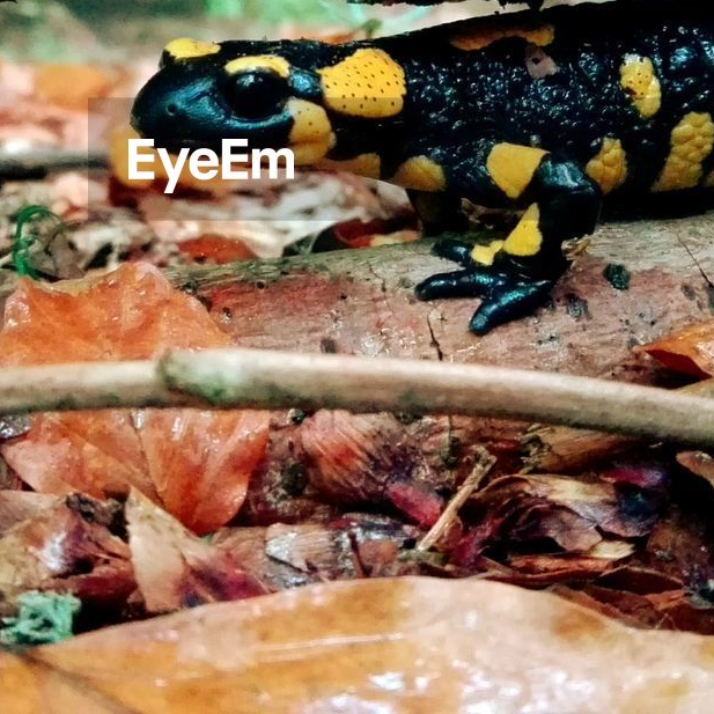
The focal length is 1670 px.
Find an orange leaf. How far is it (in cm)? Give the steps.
Pixel: (126, 439)
Endpoints: (32, 281), (227, 519)
Size in the image = √((227 - 32)² + (519 - 281)²) = 308 px
True size ≈ 3.5 cm
Depth = focal length × true size / size in the image = 1670 × 3.5 / 308 = 19.0 cm
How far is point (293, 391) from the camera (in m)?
0.153
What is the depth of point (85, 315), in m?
0.202
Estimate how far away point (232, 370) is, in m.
0.152
